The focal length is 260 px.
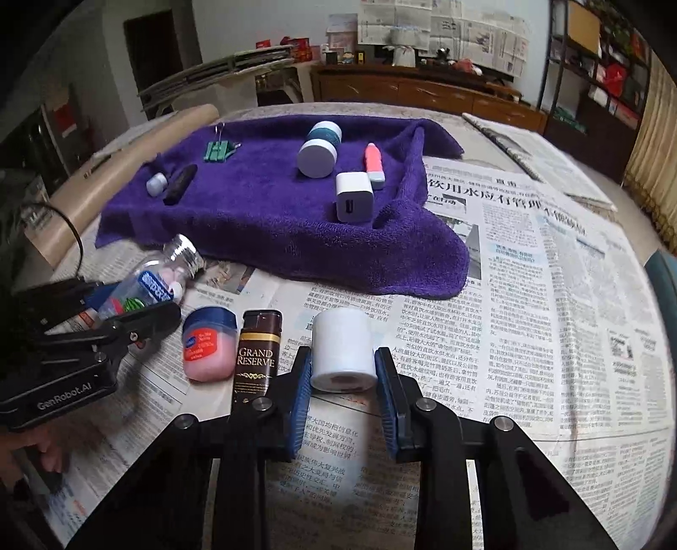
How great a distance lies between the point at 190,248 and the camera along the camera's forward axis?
0.153 meters

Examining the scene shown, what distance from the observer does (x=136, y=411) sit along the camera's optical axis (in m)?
0.109

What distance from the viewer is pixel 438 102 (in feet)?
4.762

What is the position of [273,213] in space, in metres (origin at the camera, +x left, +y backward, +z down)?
(0.056, -0.198, -0.061)

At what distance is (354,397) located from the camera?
11.8 cm

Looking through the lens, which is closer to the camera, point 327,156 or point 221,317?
point 221,317

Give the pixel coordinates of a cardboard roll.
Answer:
[105, 177]

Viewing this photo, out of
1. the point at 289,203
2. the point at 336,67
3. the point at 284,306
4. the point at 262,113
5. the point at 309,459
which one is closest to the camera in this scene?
the point at 309,459

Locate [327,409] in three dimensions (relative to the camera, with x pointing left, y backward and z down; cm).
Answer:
(0.8, -11.5, 5.8)

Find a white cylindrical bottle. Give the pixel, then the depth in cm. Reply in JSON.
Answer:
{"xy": [344, 349], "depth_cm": 10.3}

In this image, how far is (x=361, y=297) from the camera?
152 millimetres

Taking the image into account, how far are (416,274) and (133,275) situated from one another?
183mm

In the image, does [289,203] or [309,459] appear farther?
[289,203]

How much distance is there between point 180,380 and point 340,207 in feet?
0.502

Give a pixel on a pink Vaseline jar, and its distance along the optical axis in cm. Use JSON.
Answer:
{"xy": [210, 347], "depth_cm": 11.5}

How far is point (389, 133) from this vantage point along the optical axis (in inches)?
9.98

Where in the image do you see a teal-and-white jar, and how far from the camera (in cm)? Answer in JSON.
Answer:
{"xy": [320, 148], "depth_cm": 20.1}

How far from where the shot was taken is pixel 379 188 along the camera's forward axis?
20.7cm

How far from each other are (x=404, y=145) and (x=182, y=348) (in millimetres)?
265

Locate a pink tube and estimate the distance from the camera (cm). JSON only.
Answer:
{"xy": [373, 163], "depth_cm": 21.8}

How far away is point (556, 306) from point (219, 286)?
0.233 meters

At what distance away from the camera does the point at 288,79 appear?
4.996 ft

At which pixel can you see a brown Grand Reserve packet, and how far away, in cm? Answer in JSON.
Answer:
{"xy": [256, 360], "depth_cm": 12.0}
